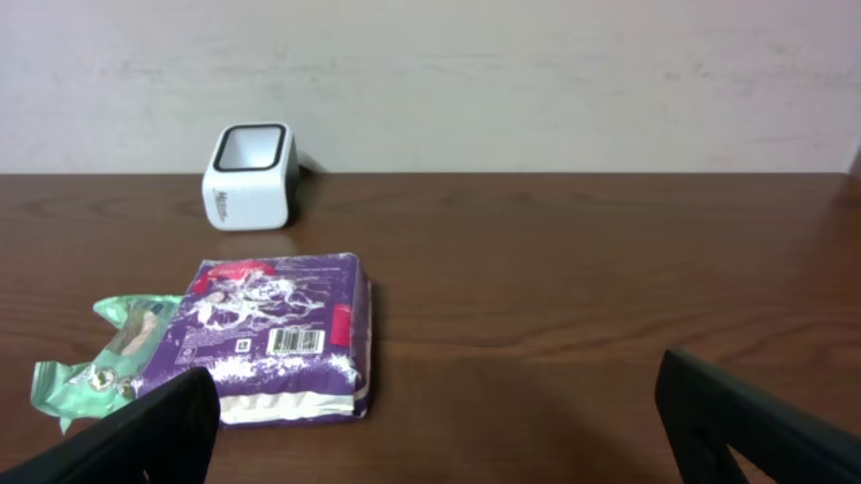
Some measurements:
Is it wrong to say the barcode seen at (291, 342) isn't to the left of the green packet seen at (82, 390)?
no
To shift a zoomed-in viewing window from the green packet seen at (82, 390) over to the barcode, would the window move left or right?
right
